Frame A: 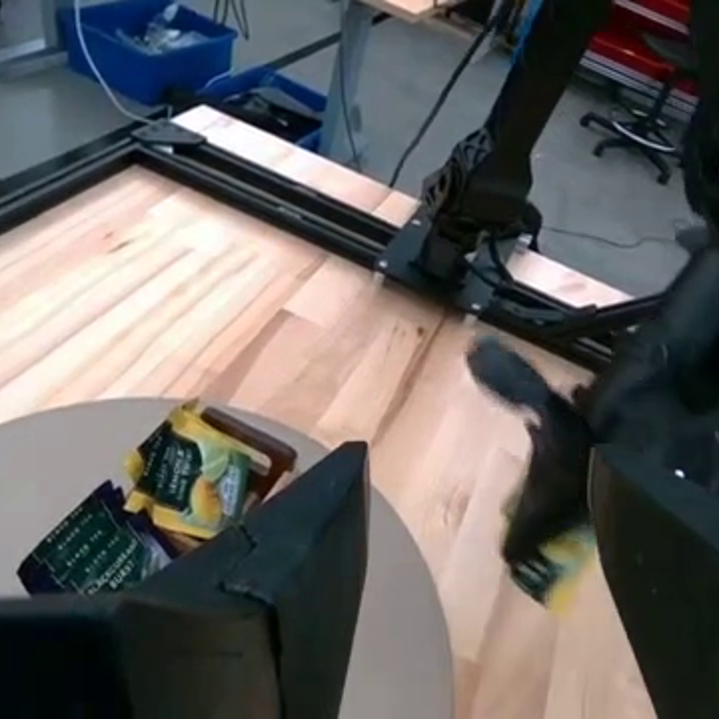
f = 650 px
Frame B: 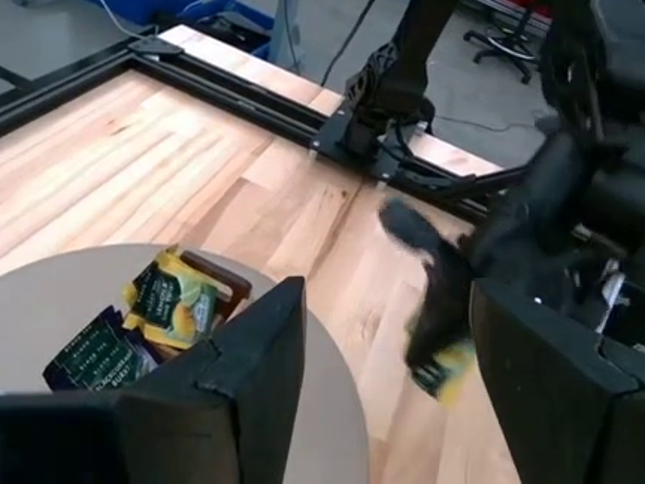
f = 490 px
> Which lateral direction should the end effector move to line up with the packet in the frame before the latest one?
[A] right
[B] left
[B] left
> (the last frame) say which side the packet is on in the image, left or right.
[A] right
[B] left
[B] left
